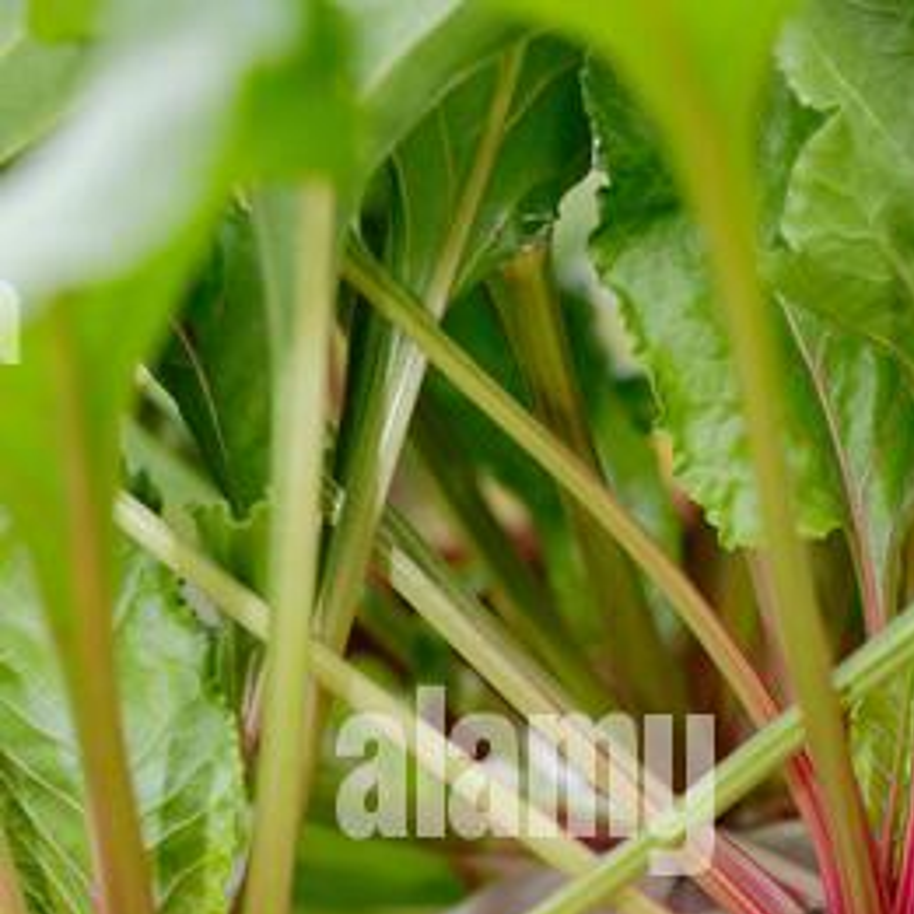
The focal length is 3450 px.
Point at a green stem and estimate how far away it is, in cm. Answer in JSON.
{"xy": [278, 681], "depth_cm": 64.9}
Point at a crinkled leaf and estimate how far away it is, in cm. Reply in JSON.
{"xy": [691, 334], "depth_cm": 71.7}
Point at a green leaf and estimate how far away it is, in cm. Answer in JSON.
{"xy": [509, 180], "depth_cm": 72.8}
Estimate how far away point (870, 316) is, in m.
0.71
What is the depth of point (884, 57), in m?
0.69
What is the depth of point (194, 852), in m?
0.70
